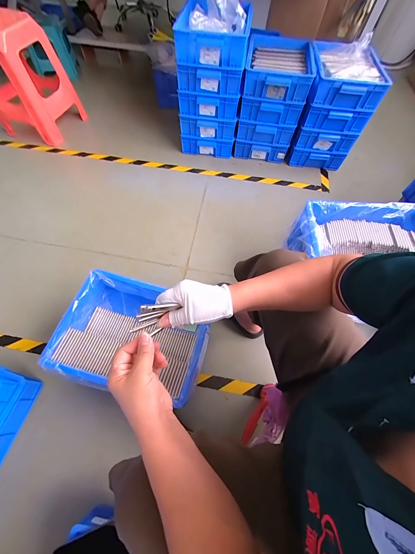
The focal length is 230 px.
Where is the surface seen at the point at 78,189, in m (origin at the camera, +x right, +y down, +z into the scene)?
(-0.753, -0.508, 1.329)

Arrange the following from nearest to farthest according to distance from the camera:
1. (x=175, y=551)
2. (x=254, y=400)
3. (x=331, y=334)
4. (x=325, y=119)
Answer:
(x=175, y=551), (x=331, y=334), (x=254, y=400), (x=325, y=119)

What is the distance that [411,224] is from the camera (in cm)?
77.0

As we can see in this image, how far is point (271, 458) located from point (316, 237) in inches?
22.25

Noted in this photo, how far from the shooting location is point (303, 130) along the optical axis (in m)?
1.132

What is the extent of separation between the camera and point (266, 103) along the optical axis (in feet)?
3.440

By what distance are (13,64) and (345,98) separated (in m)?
1.453

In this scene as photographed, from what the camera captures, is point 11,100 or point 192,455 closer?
point 192,455

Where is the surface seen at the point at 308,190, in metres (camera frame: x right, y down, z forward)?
(0.537, -0.460, 1.211)

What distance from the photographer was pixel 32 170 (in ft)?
4.314

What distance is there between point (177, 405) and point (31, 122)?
1.560 m

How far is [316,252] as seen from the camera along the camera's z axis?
67.5 centimetres

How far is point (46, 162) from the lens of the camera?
128.9 cm

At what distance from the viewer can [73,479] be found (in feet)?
2.166

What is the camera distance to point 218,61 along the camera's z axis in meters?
0.915

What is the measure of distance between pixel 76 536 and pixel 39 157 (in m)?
1.603

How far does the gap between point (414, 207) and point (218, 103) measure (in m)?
0.915

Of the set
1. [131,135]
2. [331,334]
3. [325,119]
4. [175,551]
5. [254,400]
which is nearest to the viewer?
[175,551]

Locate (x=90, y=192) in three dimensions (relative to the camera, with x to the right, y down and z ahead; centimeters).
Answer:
(-67.7, -48.9, 132.0)

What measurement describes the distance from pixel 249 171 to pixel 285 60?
0.502 m

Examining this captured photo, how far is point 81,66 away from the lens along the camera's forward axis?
64.44 inches

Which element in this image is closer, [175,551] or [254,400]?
[175,551]

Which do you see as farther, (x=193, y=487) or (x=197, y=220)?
(x=197, y=220)
